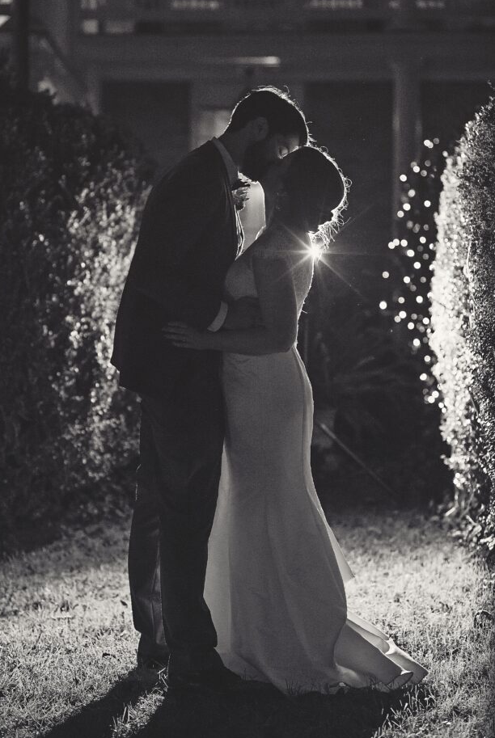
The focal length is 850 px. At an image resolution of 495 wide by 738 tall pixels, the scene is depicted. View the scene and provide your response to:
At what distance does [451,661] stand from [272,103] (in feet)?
8.13

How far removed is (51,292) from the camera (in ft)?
19.5

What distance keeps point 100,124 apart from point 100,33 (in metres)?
6.29

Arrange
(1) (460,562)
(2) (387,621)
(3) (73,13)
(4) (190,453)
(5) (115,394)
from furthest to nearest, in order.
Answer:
(3) (73,13)
(5) (115,394)
(1) (460,562)
(2) (387,621)
(4) (190,453)

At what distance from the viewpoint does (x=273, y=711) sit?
3.20m

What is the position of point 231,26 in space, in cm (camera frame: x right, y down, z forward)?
(-23, -510, 1257)

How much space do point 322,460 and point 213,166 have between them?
16.4 feet

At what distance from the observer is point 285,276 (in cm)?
323

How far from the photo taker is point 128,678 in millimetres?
3635

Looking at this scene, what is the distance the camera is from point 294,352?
353cm

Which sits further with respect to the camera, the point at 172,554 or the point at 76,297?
the point at 76,297

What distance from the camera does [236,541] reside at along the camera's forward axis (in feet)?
11.5

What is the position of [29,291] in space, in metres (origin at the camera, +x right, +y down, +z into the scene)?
(-1.48, -0.53, 5.76)

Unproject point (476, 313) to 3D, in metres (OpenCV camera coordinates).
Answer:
(1.23, -0.30, 4.54)

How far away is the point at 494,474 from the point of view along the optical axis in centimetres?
446

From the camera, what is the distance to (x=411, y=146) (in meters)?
11.8

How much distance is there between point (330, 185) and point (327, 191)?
1.1 inches

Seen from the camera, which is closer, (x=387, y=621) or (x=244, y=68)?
(x=387, y=621)

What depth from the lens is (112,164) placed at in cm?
674

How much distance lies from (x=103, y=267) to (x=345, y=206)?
11.0 ft

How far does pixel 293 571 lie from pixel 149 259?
1.37 m

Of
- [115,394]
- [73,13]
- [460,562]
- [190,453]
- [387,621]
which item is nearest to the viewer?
[190,453]

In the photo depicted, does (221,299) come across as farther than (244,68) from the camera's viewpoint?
No
